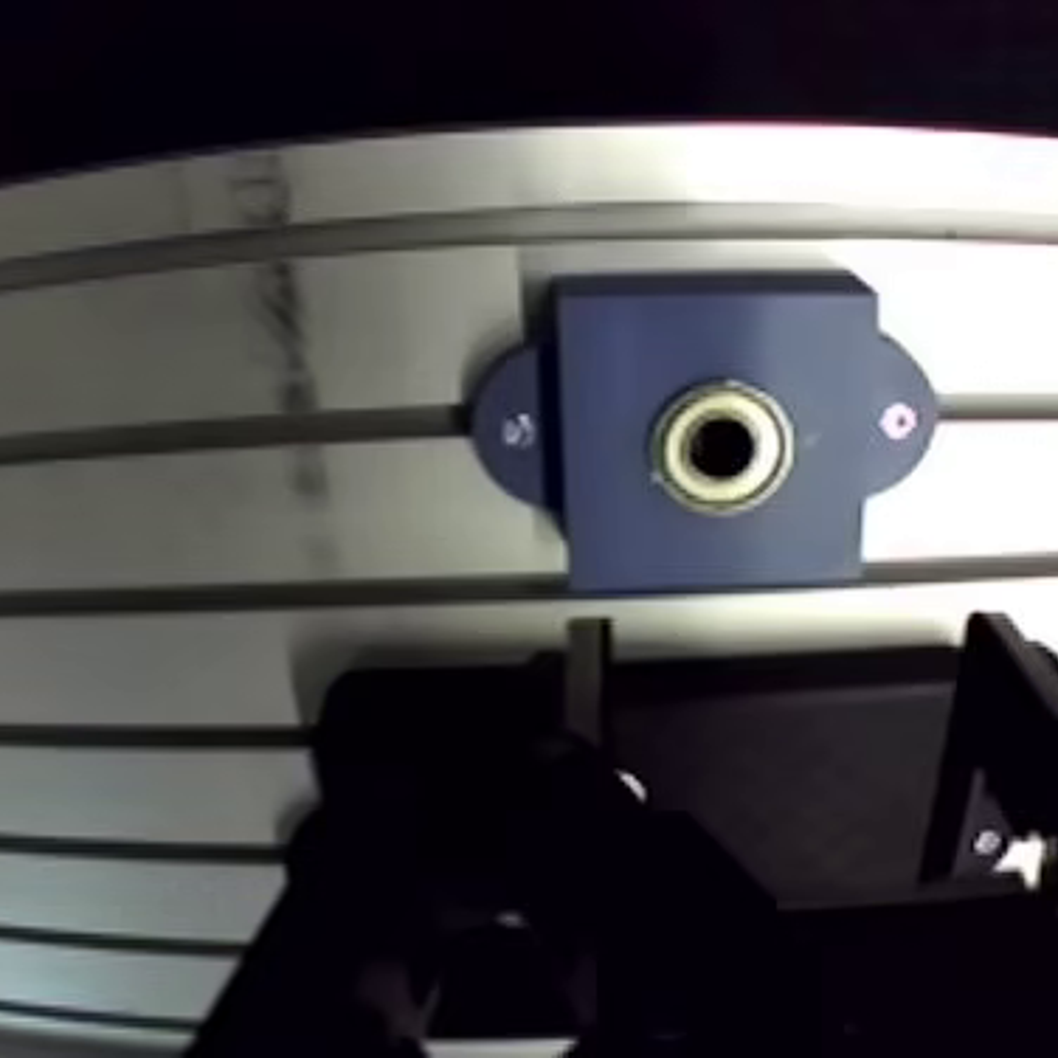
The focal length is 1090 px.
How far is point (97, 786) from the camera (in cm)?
32.8
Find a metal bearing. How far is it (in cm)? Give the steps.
Location: (724, 429)
Opposite edges: (654, 447), (792, 447)
Apparent size = 792 - 654 = 138 px
Actual size ≈ 3.3 cm
Distance from the camera = focal length × actual size / apparent size = 1090 × 3.3 / 138 = 26.1 cm
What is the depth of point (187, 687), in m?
0.311
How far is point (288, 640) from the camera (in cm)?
30.5
